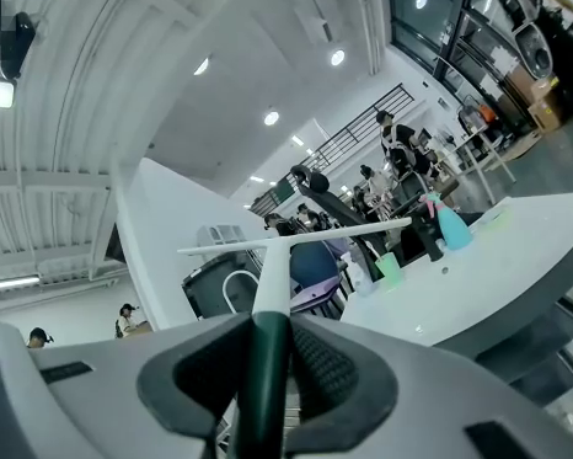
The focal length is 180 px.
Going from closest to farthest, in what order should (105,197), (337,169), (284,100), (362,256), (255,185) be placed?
(362,256)
(105,197)
(284,100)
(337,169)
(255,185)

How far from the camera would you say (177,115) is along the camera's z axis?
392.8 cm

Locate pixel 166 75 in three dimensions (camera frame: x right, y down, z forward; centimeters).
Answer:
(-89.1, -117.3, 99.1)

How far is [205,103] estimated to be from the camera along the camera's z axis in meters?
4.06

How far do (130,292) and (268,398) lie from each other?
508.3 centimetres

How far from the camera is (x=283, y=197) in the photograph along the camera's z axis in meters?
6.75

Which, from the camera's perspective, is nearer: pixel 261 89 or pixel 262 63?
pixel 262 63

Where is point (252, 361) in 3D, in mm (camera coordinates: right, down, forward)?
(-17, 72, 88)

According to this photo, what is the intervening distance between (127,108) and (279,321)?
2.09 m

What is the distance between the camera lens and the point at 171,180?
3062 mm

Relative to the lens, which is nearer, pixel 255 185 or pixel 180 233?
pixel 180 233

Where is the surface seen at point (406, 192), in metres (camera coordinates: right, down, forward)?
(1.426, -0.430, 1.992)

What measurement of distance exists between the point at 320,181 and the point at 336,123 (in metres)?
6.15

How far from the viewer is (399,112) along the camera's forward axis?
15.899ft

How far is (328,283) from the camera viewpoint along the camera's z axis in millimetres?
1118

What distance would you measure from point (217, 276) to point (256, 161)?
20.232 ft

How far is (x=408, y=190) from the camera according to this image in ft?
6.38

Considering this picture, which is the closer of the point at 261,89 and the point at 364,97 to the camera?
the point at 261,89

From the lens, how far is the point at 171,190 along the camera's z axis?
290.7cm

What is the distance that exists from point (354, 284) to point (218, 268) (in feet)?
3.35

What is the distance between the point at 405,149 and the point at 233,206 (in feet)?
11.94

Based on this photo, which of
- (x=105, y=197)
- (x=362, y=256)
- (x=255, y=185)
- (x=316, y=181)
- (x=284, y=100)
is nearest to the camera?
(x=362, y=256)

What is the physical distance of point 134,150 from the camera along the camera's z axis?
1372 millimetres
